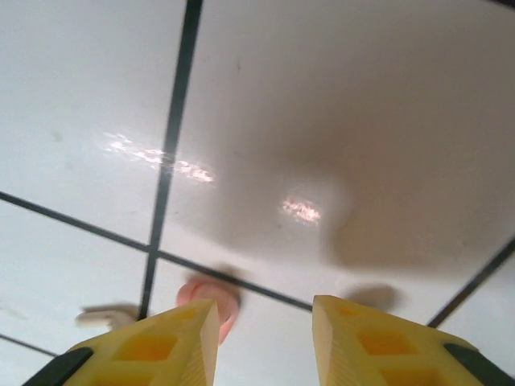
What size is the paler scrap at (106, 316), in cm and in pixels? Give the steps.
True size ≈ 2.8 cm
Opposite edges: (76, 316), (138, 316)
Size in the image = 138 - 76 = 62 px
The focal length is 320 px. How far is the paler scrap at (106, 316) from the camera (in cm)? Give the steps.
Depth = focal length × true size / size in the image = 320 × 2.8 / 62 = 14.5 cm
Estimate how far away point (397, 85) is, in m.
0.072
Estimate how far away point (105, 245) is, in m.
0.117
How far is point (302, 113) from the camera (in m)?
0.080
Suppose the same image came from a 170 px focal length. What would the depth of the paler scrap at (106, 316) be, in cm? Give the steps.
Depth = focal length × true size / size in the image = 170 × 2.8 / 62 = 7.7 cm
